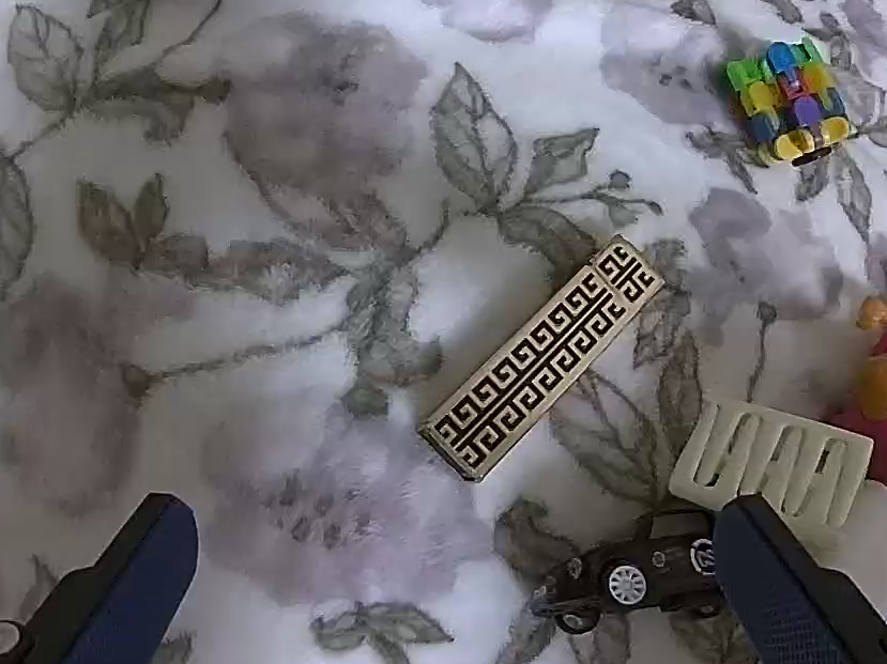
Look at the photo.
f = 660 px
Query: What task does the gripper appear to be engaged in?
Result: The gripper appears to be positioned to pick up one of the small scattered objects.
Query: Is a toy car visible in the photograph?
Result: Yes, a toy car is visible.
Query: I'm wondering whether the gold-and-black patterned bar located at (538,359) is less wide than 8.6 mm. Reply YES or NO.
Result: NO.
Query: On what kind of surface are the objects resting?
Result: The objects are resting on a soft, pale fabric with a floral and leaf pattern.
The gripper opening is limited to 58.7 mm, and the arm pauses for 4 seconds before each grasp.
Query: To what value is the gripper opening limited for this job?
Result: 58.7 mm
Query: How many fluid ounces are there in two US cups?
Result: 16 US fluid ounces
